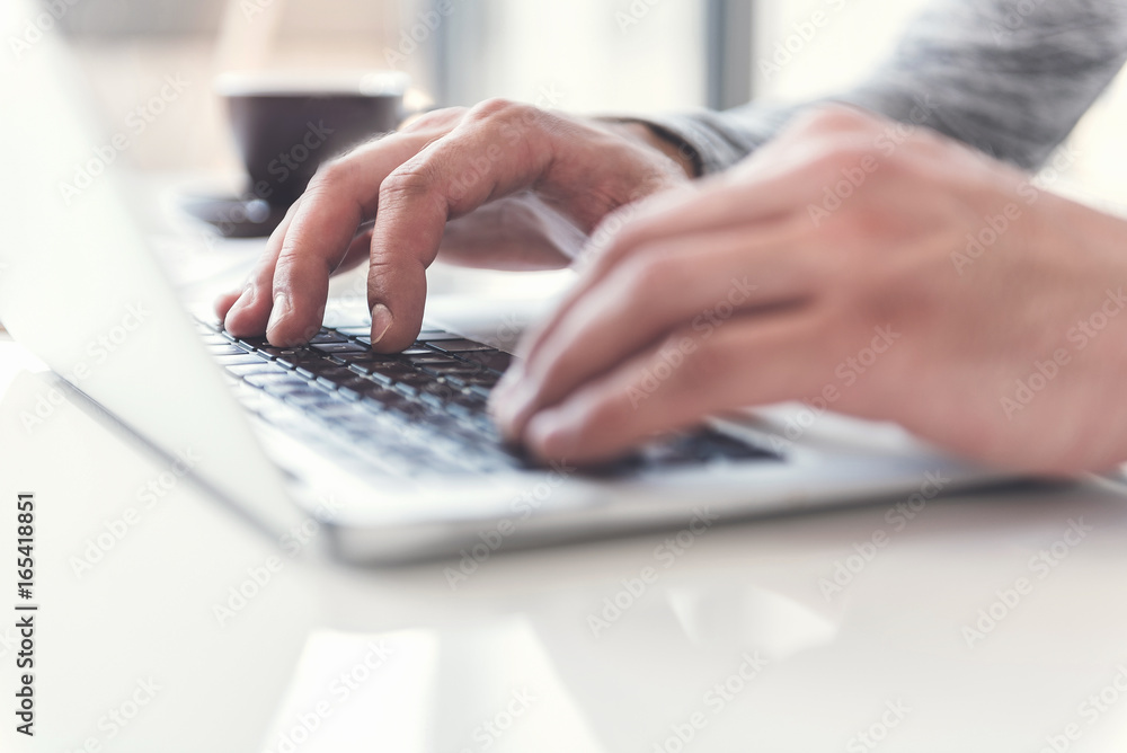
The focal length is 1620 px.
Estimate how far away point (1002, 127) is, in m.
0.997
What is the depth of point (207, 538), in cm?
49.4
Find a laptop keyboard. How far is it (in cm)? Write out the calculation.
Location: (411, 402)
Opposite edges: (209, 348), (777, 457)
Size in pixels = sqrt((777 - 209)**2 + (457 - 348)**2) = 578 px
True size ~ 19.8 cm
Distance from the camera = focal length * true size / size in pixels = 1620 * 19.8 / 578 = 55.5 cm
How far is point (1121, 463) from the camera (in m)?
0.532
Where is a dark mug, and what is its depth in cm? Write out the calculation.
Location: (305, 124)
Opposite edges: (238, 147), (407, 86)
Size in pixels = sqrt((407 - 238)**2 + (147 - 86)**2) = 180 px
True size ~ 11.0 cm
Distance from the camera = focal length * true size / size in pixels = 1620 * 11.0 / 180 = 99.0 cm
